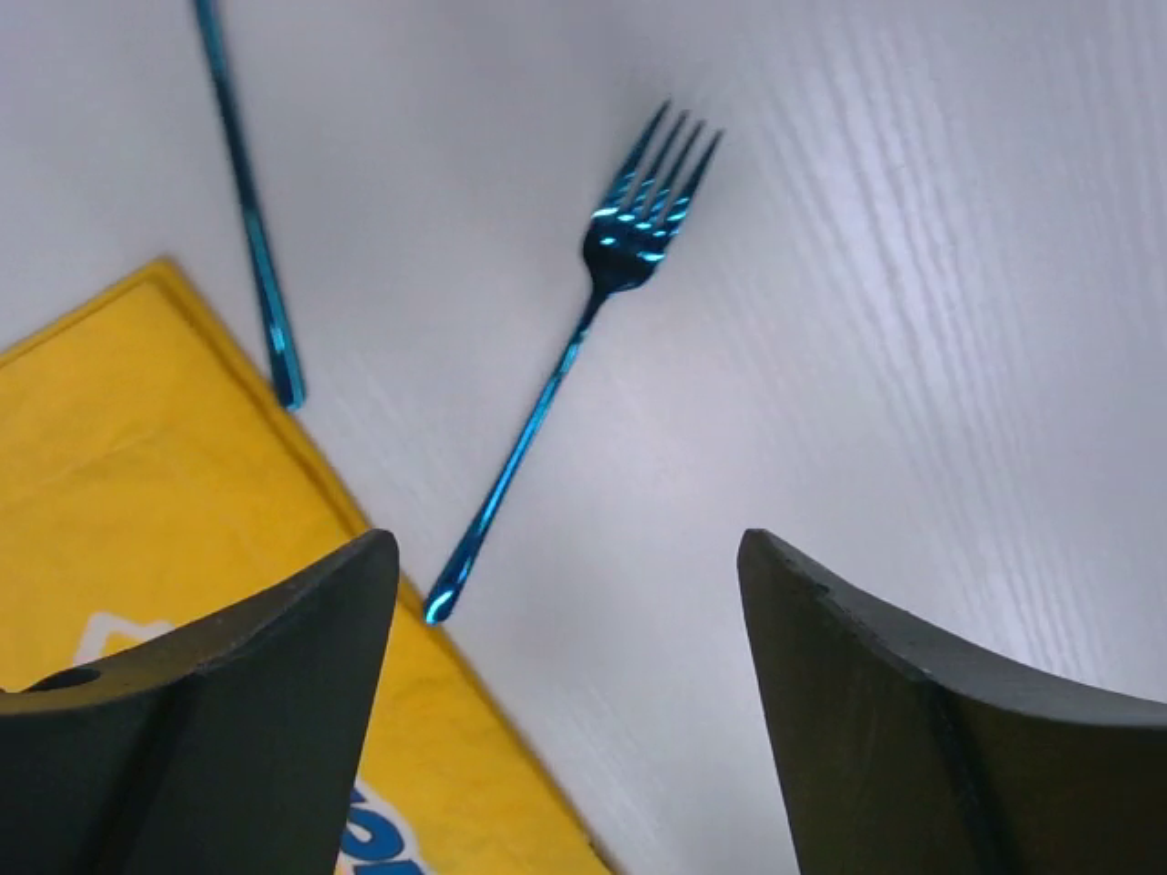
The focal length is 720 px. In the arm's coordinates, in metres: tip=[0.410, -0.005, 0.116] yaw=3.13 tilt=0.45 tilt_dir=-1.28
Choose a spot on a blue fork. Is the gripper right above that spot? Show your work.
Blue fork: at (639, 217)
Where the gripper would land: (612, 378)
Offset right in the picture ≈ 0.006 m
Offset up in the picture ≈ 0.052 m
Picture right, in the arm's axes = (cos(yaw), sin(yaw)) = (cos(3.13), sin(3.13)) = (-1.000, 0.012)
Picture up, in the arm's axes = (-sin(yaw), cos(yaw)) = (-0.012, -1.000)
Move = offset right · picture right + offset up · picture up = 0.006 · (-1.000, 0.012) + 0.052 · (-0.012, -1.000) = (-0.007, -0.052) m
New position = tip + move = (0.410, -0.005) + (-0.007, -0.052) = (0.403, -0.057) m
Distance to move = √((-0.007)² + (-0.052)²) = 0.052 m
Lined up (within 0.02 m)? 0.052 ≥ 0.02, so no
